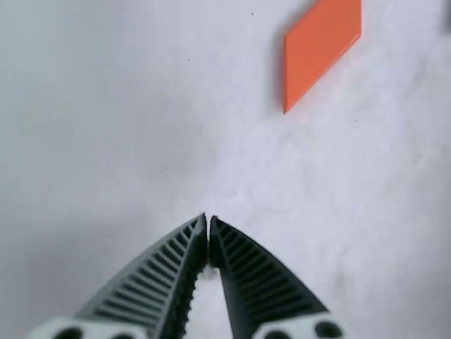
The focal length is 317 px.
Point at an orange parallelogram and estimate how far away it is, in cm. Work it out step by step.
Pixel: (321, 52)
Endpoints: (291, 25), (332, 65)
Span in pixels = √((332 - 291)² + (65 - 25)²) = 57 px
Real span ≈ 2.6 cm
Distance = focal length × real span / span in pixels = 317 × 2.6 / 57 = 14.5 cm
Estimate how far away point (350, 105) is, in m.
0.152
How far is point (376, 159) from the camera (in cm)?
15.2
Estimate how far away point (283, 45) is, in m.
0.146
